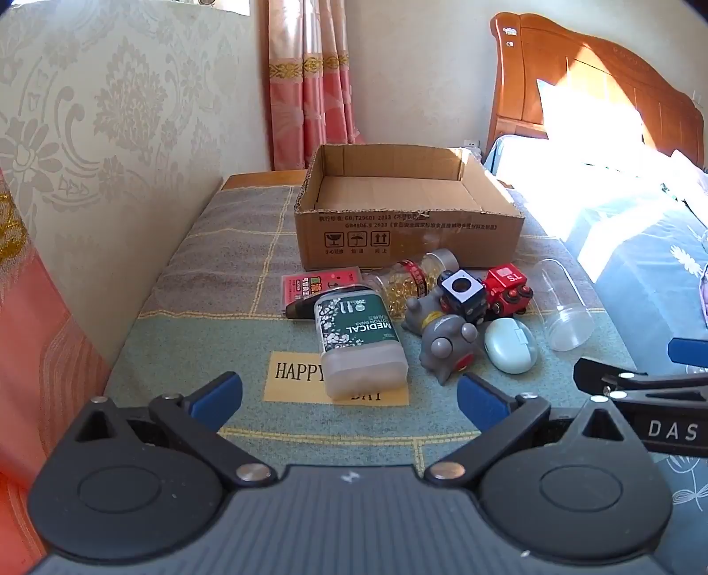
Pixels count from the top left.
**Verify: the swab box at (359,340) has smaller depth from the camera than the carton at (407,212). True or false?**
True

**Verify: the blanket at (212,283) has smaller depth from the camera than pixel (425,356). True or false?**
False

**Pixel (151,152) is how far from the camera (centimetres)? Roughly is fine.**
The depth is 33 centimetres.

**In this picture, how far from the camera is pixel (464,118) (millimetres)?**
The depth is 1372 millimetres.

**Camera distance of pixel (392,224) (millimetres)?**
329 millimetres.

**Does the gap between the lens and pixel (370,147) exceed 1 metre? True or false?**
False

